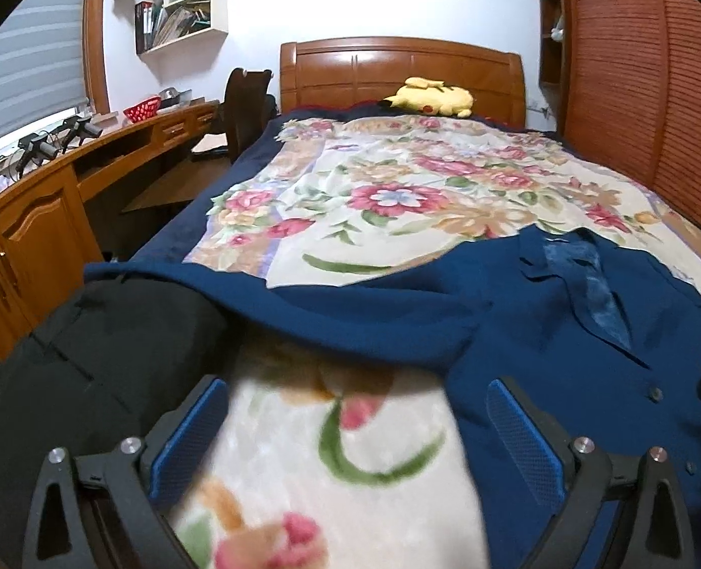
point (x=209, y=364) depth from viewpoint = 22.2 cm
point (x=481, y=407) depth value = 22.2 cm
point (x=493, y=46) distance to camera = 133.5 cm
